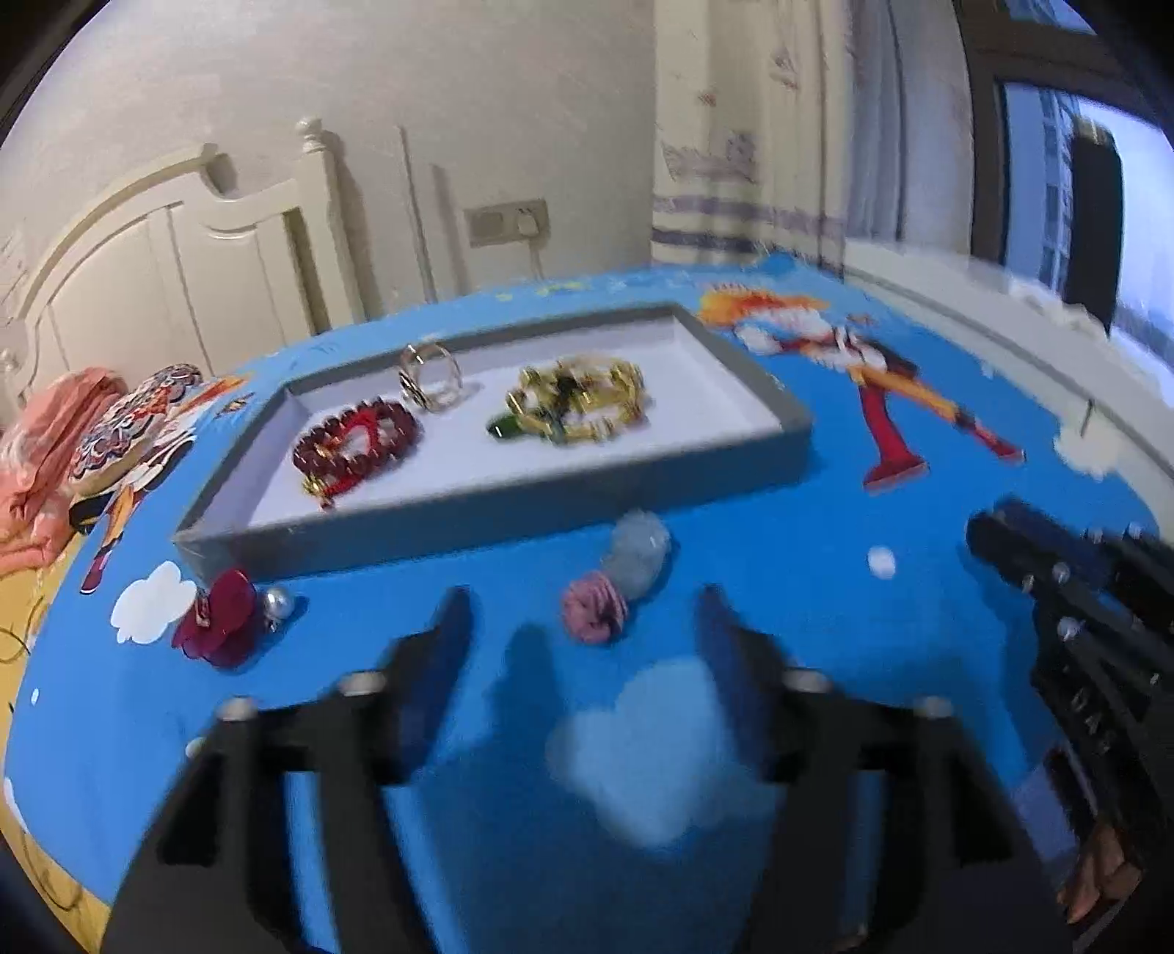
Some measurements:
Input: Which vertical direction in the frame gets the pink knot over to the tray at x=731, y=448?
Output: Up.
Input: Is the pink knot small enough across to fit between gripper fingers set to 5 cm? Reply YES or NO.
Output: YES.
